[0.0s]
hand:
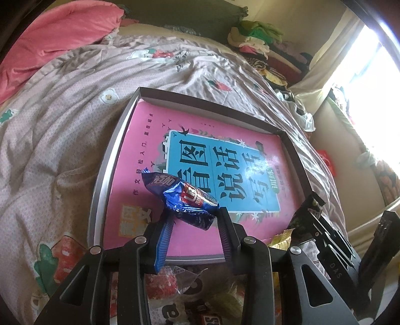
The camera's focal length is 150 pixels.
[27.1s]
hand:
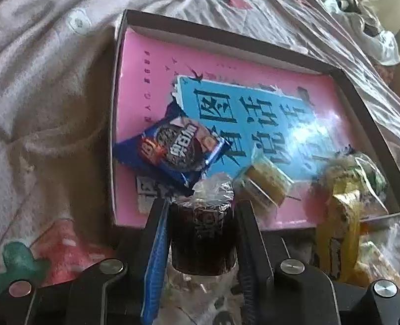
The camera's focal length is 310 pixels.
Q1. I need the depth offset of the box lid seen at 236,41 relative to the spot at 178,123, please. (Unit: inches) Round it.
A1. ~4 inches

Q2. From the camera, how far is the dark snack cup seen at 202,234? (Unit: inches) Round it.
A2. ~5 inches

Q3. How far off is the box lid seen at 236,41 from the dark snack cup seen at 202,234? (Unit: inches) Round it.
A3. ~11 inches

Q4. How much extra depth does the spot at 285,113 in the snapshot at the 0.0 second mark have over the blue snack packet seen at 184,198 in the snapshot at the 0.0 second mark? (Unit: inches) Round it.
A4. ~14 inches

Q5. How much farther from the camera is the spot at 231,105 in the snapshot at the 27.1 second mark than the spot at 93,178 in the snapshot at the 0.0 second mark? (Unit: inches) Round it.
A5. 6 inches

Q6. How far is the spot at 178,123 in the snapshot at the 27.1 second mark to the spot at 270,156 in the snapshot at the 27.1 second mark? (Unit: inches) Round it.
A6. ~4 inches

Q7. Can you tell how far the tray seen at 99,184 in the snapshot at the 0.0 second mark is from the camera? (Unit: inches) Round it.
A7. ~5 inches

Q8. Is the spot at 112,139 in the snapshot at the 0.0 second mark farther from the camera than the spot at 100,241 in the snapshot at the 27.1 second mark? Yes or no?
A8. No

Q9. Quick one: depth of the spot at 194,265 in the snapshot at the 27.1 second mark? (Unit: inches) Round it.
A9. ~5 inches

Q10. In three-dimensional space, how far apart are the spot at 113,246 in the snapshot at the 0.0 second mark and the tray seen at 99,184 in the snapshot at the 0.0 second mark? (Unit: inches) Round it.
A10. ~2 inches

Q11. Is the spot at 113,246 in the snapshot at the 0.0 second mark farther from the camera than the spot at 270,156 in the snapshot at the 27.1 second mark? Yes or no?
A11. No

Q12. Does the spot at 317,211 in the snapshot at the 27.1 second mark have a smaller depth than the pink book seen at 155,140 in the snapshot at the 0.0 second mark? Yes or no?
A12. No

